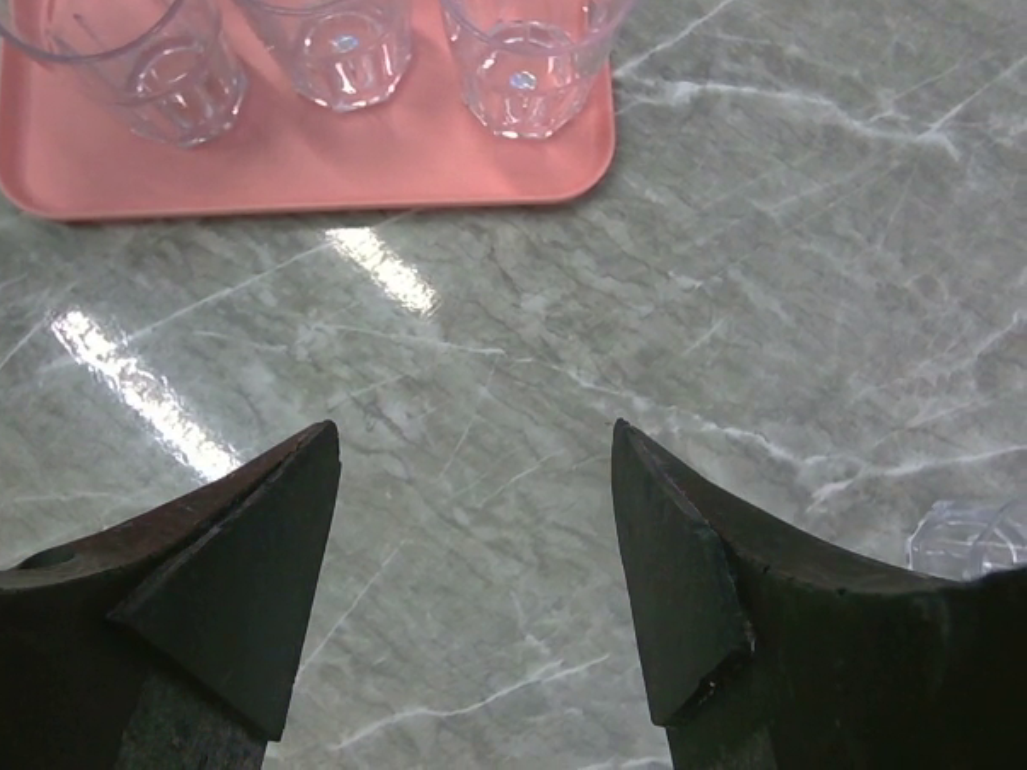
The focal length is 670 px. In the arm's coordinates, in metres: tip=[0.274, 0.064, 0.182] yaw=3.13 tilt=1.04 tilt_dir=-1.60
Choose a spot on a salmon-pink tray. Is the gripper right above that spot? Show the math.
Salmon-pink tray: at (411, 152)
Going straight down, the gripper lands at: (479, 456)
Error right in the image ~ -0.035 m
Error up in the image ~ 0.153 m
Image right, in the arm's axes = (cos(yaw), sin(yaw)) = (cos(3.13), sin(3.13)) = (-1.000, 0.012)
Image up, in the arm's axes = (-sin(yaw), cos(yaw)) = (-0.012, -1.000)
Move = error right * image right + error up * image up = -0.035 * (-1.000, 0.012) + 0.153 * (-0.012, -1.000) = (0.033, -0.153) m
New position = tip + move = (0.274, 0.064) + (0.033, -0.153) = (0.307, -0.089) m
Distance to move = sqrt(0.033**2 + (-0.153)**2) = 0.157 m
Lined up (within 0.02 m)? 0.157 >= 0.02, so no
